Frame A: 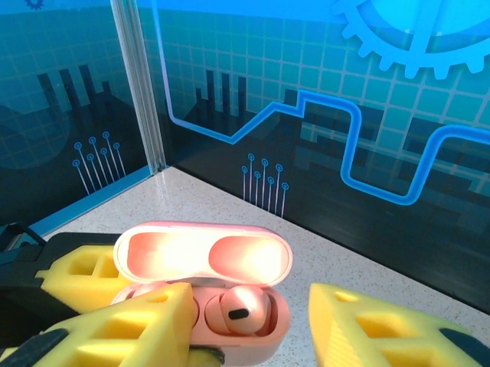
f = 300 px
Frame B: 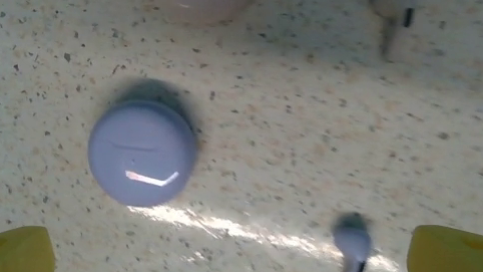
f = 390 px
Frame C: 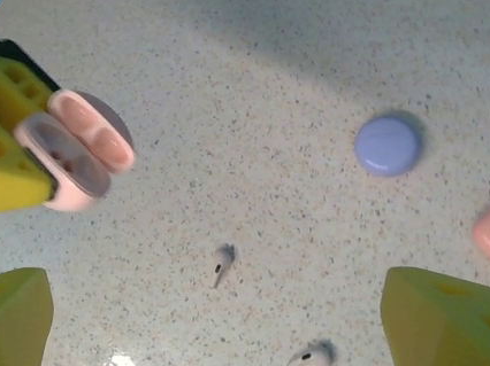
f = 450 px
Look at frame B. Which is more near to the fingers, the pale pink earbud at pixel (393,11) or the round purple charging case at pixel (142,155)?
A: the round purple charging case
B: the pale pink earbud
A
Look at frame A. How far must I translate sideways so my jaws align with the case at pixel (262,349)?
Right by 0.4 centimetres
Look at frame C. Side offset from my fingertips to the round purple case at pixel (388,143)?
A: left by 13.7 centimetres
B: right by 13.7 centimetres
B
